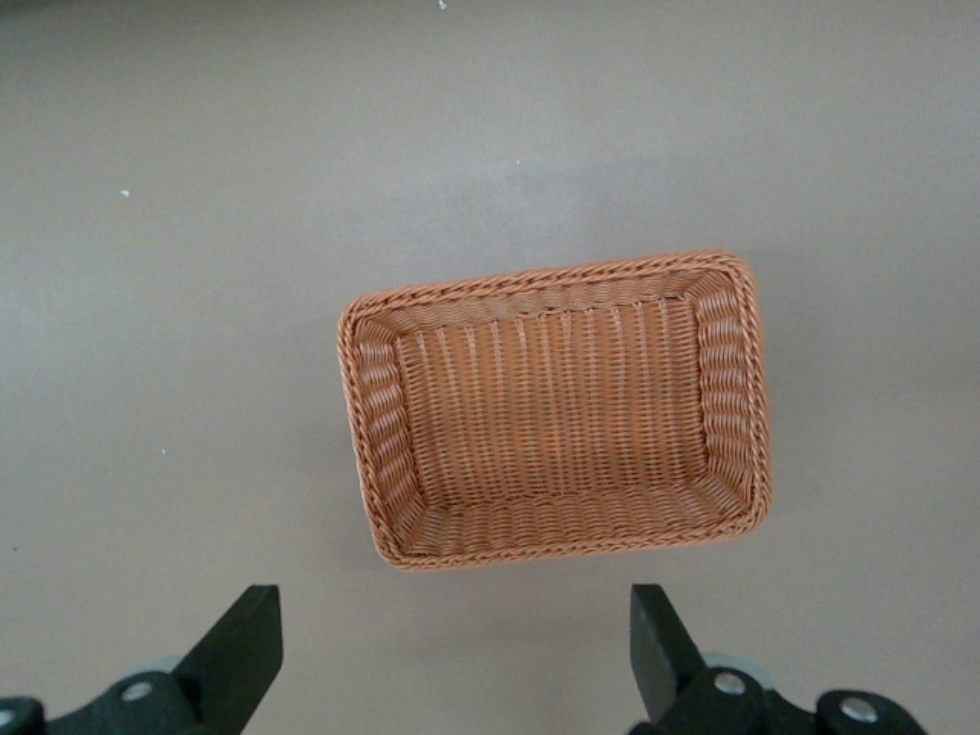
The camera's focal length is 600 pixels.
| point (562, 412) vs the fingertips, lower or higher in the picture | higher |
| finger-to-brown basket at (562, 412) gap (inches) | 15.8 |
